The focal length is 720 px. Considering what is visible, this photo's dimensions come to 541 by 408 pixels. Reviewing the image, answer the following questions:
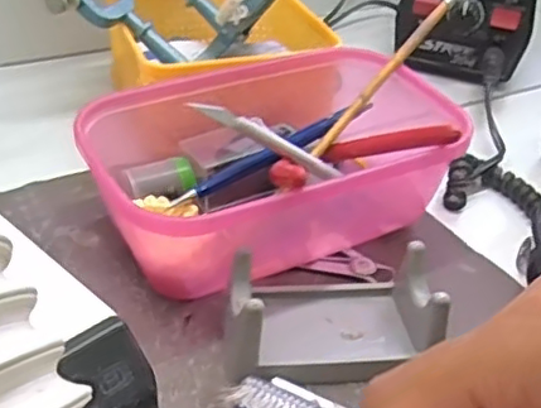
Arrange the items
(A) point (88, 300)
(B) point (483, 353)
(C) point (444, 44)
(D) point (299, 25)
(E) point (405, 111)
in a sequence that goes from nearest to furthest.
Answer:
(B) point (483, 353) → (A) point (88, 300) → (E) point (405, 111) → (D) point (299, 25) → (C) point (444, 44)

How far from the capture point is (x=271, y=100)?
1.490 feet

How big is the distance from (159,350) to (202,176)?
105mm

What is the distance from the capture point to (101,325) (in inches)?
9.60

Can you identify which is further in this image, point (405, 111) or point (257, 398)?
point (405, 111)

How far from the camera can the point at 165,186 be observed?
0.379 m

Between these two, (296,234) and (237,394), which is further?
(296,234)

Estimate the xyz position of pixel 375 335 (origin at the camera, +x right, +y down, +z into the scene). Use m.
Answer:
(0.049, 0.061, 0.337)

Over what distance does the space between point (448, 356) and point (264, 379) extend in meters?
0.159

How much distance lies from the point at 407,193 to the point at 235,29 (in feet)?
0.483

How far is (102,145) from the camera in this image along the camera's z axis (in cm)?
39.2

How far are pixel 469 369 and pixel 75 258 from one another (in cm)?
25.2

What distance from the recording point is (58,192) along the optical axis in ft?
1.338

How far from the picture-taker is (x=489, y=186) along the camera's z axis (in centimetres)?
46.6

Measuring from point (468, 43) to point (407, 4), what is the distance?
5.6cm

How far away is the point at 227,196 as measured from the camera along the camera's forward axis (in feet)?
1.331

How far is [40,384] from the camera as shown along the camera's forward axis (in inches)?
5.15

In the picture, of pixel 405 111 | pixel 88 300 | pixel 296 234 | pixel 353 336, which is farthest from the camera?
pixel 405 111

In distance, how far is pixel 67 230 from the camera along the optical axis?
0.382m

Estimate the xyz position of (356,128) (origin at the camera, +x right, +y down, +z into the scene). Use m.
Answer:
(0.053, -0.047, 0.452)

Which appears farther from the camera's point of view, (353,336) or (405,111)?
(405,111)

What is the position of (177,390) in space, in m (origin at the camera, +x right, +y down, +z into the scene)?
(-0.039, 0.079, 0.303)

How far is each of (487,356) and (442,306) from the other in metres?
0.160
